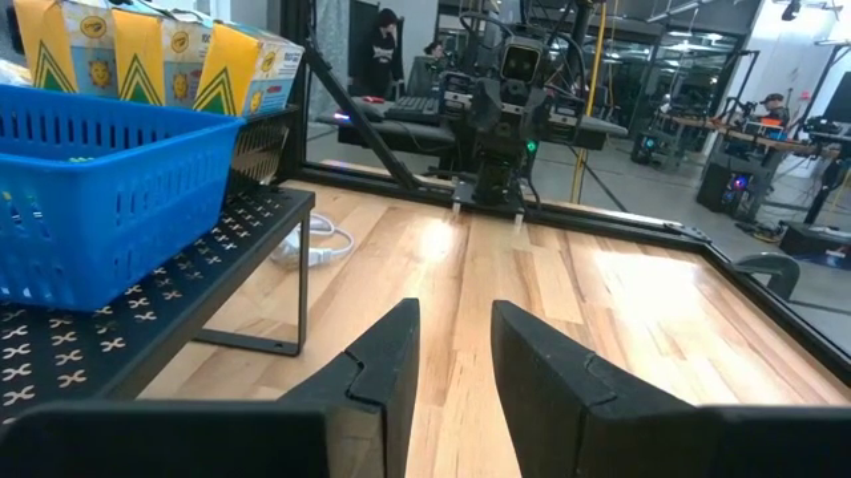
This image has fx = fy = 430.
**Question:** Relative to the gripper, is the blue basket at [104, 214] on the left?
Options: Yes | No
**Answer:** Yes

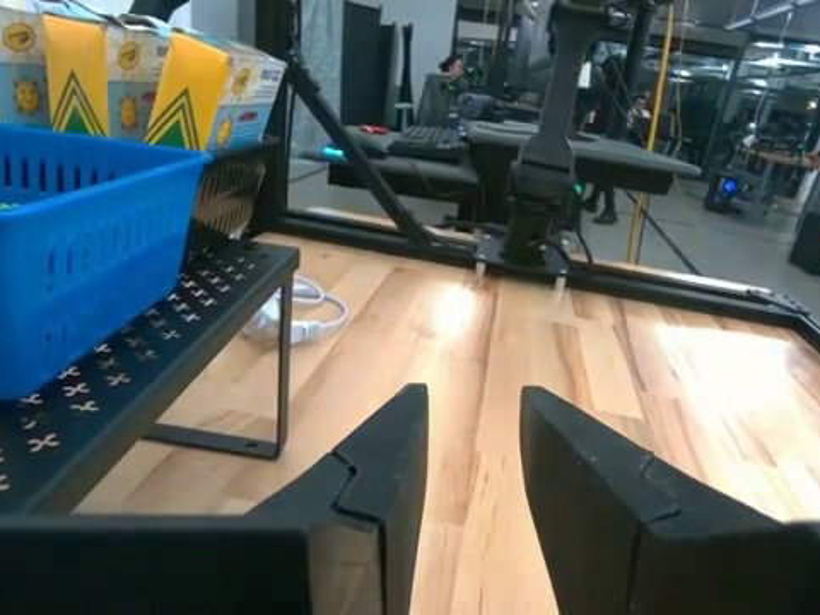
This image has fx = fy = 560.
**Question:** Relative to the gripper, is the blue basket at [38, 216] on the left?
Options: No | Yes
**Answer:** Yes

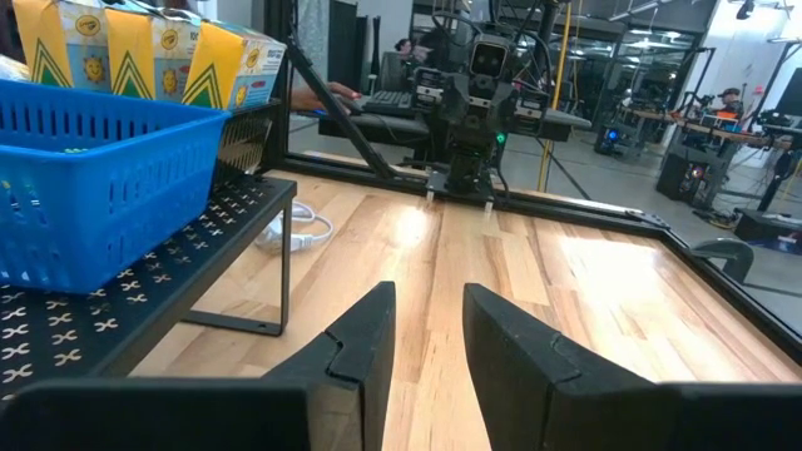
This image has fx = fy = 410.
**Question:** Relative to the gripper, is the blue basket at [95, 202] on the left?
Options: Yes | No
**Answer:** Yes

